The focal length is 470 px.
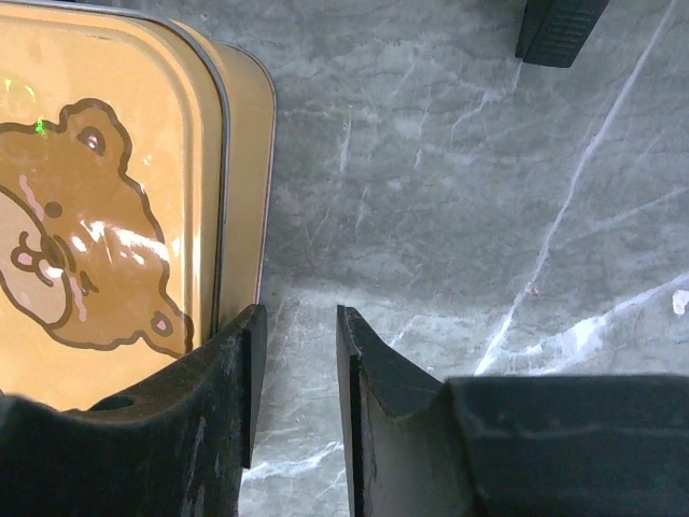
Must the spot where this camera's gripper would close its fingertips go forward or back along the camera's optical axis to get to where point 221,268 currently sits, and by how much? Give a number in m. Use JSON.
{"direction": "back", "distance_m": 0.032}

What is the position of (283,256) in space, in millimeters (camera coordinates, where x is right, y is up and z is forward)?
(-23, 1, 171)

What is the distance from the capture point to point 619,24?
141mm

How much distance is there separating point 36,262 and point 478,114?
133 mm

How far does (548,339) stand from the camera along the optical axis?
6.79 inches

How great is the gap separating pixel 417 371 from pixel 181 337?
56 millimetres

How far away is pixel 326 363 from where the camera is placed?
18.3 centimetres

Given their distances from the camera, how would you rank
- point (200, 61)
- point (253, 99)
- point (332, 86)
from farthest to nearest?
point (332, 86), point (253, 99), point (200, 61)

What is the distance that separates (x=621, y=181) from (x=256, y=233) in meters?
0.12

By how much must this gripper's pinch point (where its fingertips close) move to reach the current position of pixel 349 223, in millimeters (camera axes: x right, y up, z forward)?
(16, 30, 17)

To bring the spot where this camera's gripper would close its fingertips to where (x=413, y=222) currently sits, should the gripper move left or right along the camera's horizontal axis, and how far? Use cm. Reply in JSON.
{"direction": "right", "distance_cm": 3.8}

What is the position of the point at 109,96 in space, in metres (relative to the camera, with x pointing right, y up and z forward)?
(-0.047, 0.033, 0.091)

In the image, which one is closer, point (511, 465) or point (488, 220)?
point (511, 465)

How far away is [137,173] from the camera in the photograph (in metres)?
0.10

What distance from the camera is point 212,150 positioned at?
3.95 inches

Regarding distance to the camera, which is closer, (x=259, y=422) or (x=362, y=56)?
(x=362, y=56)

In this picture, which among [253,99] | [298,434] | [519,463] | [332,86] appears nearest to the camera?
[519,463]

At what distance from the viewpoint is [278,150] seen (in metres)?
0.16

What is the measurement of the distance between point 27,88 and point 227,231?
5.2cm

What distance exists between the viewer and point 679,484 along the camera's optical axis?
0.03 metres

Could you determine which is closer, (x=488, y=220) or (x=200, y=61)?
(x=200, y=61)

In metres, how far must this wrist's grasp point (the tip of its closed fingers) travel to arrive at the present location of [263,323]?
0.02

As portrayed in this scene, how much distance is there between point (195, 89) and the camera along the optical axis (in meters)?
0.09

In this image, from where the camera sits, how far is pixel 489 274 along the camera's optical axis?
0.17 metres

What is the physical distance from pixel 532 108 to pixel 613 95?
0.02 m

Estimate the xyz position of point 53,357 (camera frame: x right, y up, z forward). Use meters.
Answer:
(-0.076, -0.026, 0.117)

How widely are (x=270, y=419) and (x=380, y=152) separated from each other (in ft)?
0.38
